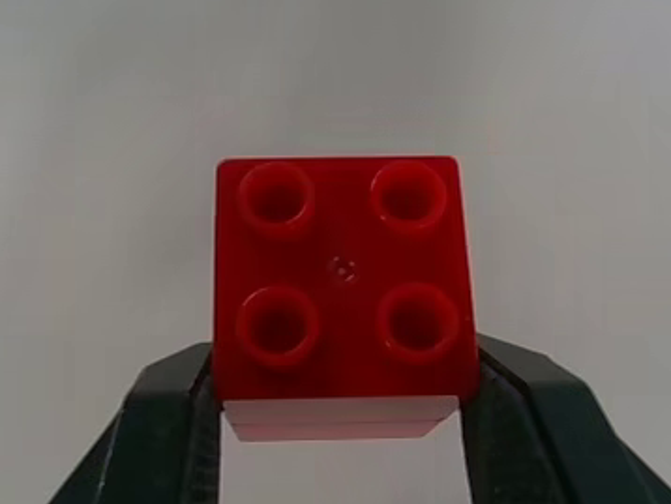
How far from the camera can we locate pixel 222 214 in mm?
89

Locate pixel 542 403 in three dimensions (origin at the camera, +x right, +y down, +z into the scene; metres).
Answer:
(0.020, 0.015, 0.073)

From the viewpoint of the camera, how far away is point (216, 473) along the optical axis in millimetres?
82

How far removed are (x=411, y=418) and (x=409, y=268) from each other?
0.88 inches

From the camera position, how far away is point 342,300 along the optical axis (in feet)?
0.282

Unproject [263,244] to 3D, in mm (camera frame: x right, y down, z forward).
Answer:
(-9, -1, 88)

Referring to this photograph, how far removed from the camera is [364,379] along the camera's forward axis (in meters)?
0.084

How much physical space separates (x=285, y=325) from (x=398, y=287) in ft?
0.045

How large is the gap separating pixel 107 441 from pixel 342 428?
0.129ft

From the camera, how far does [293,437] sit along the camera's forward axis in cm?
10.5

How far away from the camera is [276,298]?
3.28 inches

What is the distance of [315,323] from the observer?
0.083 m

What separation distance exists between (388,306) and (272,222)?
18 millimetres

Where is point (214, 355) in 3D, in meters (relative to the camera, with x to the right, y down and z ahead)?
(-0.014, 0.012, 0.084)

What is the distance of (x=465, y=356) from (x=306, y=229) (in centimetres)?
2.4

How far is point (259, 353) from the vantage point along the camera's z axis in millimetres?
82

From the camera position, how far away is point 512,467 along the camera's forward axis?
0.243ft
